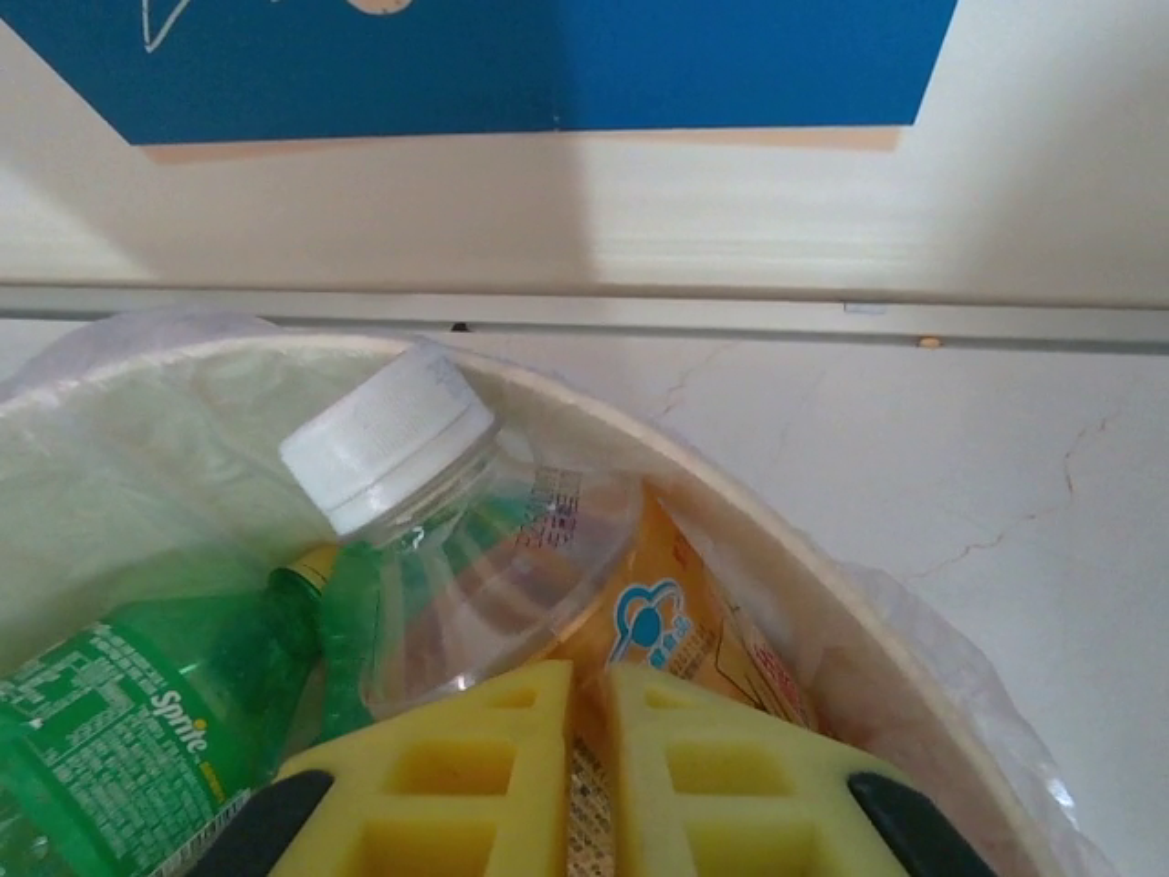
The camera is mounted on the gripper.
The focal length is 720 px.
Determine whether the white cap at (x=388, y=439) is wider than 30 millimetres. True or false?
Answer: False.
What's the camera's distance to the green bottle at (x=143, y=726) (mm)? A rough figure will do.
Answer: 155 millimetres.
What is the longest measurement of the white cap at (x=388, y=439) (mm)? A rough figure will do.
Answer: 29 millimetres.
